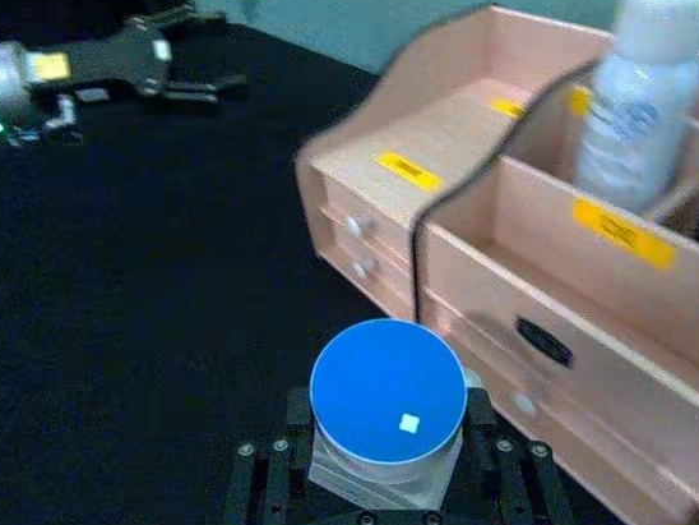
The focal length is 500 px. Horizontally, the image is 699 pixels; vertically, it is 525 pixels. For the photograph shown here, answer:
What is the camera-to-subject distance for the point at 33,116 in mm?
364

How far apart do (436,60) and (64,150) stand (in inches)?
17.38

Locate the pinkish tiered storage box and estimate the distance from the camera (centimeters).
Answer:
[496, 215], 29.5 centimeters

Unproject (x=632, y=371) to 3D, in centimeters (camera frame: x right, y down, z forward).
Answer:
(10.8, 4.2, 18.9)

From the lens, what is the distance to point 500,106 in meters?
0.357

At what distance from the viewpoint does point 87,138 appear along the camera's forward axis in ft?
1.922

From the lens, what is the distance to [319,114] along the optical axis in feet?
1.855

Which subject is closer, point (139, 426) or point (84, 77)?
point (139, 426)

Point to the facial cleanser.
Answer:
(643, 76)

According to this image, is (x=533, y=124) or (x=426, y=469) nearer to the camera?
(x=426, y=469)

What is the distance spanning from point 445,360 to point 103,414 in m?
0.243

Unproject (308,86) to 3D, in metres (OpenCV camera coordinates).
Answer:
(-0.052, -0.221, 0.624)

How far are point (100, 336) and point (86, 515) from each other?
0.409 ft

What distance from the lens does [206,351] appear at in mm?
332

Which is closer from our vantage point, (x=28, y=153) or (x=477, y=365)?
(x=477, y=365)

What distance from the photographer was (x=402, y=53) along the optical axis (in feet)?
1.092

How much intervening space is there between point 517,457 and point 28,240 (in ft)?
1.504

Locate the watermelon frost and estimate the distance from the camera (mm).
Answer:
[388,405], 147 mm

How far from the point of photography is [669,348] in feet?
0.783

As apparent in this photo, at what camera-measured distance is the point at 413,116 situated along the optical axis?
0.360 m
